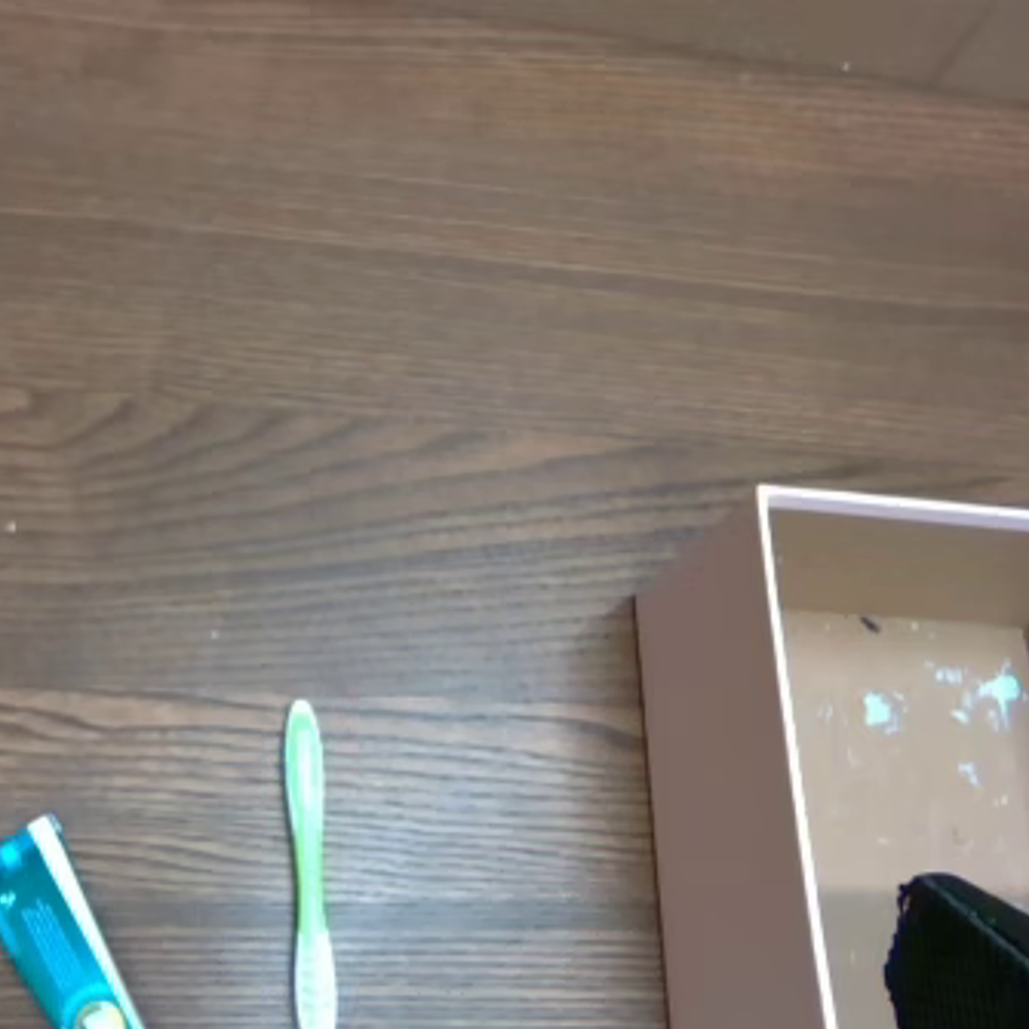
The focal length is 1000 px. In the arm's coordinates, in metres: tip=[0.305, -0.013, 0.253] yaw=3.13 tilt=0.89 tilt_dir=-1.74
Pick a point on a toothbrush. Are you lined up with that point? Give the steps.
Toothbrush: pixel (317, 996)
Going straight down, the gripper lands at: (255, 969)
Offset right in the picture ≈ 0.020 m
Offset up in the picture ≈ -0.008 m
Picture right, in the arm's axes = (cos(yaw), sin(yaw)) = (cos(3.13), sin(3.13)) = (-1.000, 0.012)
Picture up, in the arm's axes = (-sin(yaw), cos(yaw)) = (-0.012, -1.000)
Move = offset right × picture right + offset up × picture up = 0.020 × (-1.000, 0.012) + (-0.008) × (-0.012, -1.000) = (-0.020, 0.008) m
Goal = tip + move = (0.305, -0.013) + (-0.020, 0.008) = (0.285, -0.005) m
Length of the move = √((-0.020)² + 0.008²) = 0.022 m
Lined up (within 0.02 m)? 0.022 ≥ 0.02, so no
